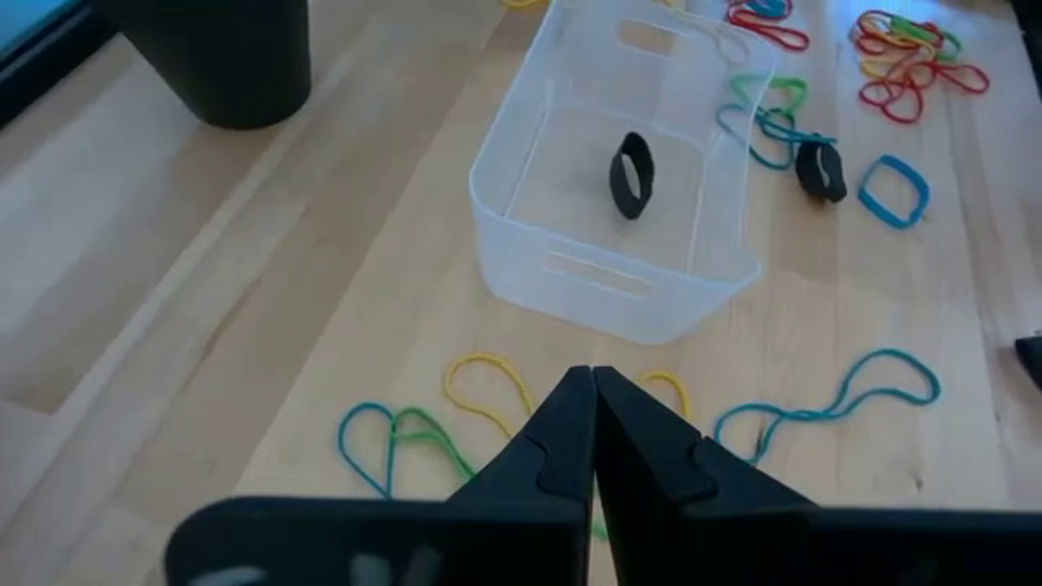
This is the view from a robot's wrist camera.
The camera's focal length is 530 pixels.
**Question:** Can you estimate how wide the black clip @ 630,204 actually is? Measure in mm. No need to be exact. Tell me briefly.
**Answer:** Around 30 mm, I'd say.

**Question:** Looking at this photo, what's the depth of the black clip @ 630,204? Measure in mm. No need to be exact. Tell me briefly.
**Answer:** Depth: 332 mm.

